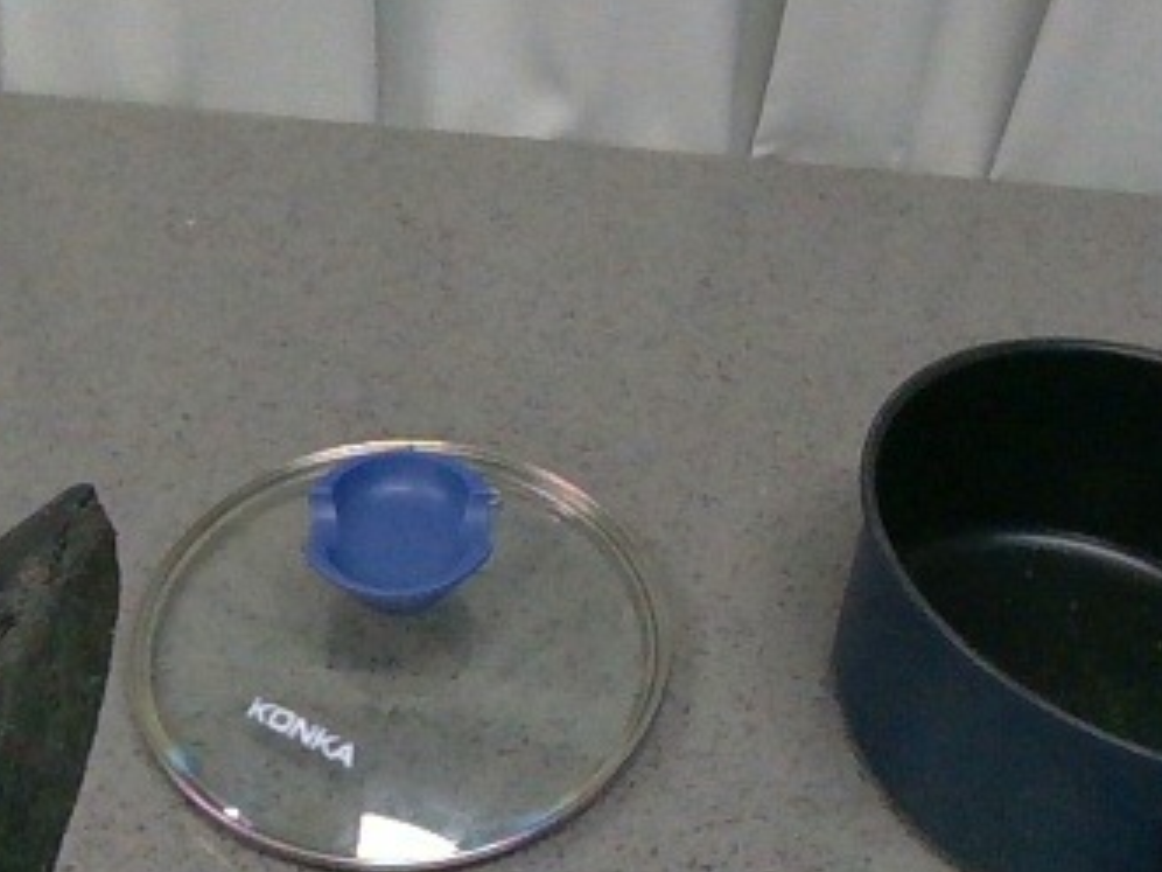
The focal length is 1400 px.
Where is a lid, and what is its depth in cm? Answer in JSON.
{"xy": [404, 649], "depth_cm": 44.5}
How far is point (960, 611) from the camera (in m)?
0.470
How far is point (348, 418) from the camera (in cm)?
54.0
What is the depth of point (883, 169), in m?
0.732
